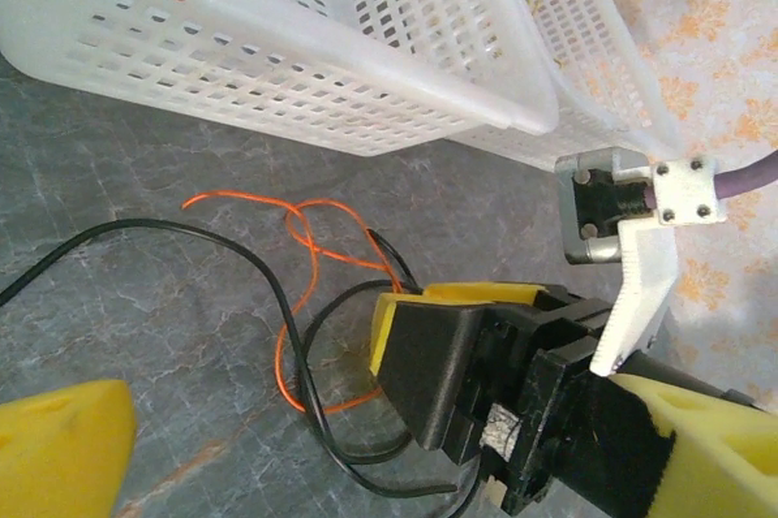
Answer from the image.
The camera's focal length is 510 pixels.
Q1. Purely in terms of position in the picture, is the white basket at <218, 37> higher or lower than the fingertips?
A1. higher

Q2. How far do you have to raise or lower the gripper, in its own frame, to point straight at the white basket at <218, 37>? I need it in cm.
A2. up: 5.3 cm

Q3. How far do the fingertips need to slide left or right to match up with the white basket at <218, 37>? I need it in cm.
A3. left: 4.5 cm

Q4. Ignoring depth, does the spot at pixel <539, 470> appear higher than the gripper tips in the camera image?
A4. no

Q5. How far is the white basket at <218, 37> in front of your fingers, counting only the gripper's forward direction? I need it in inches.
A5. around 3.8 in

